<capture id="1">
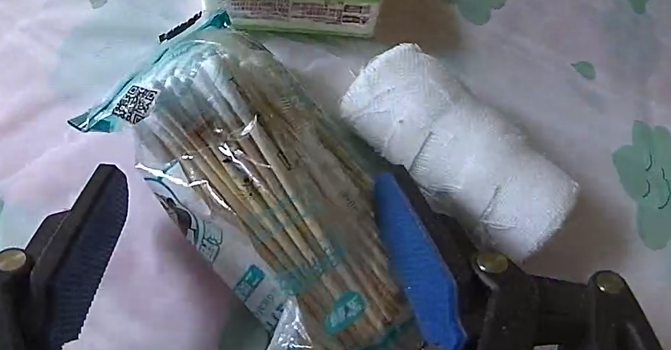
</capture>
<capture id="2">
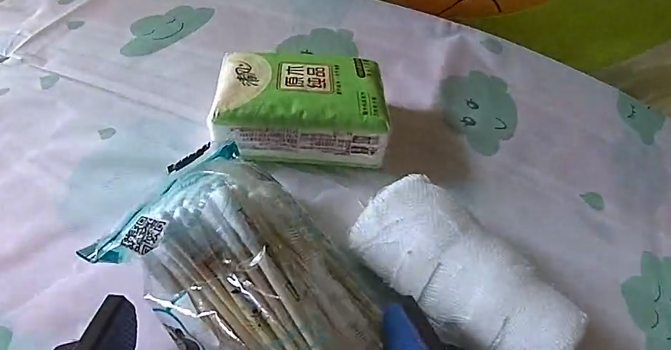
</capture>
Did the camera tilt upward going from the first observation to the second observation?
Yes
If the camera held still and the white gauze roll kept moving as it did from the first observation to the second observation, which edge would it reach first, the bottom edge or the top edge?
The bottom edge
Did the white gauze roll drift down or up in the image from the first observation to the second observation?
Down
